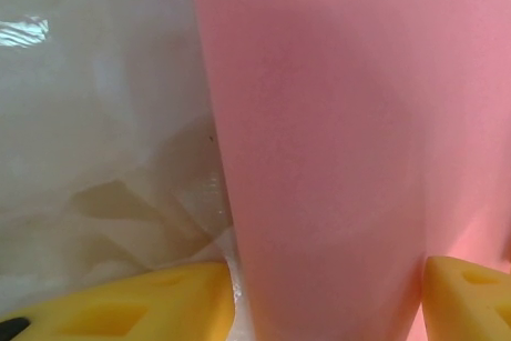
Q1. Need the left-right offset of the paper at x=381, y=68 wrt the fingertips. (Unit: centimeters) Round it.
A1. right 1

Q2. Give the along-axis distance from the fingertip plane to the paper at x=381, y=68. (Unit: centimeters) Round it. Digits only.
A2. 1

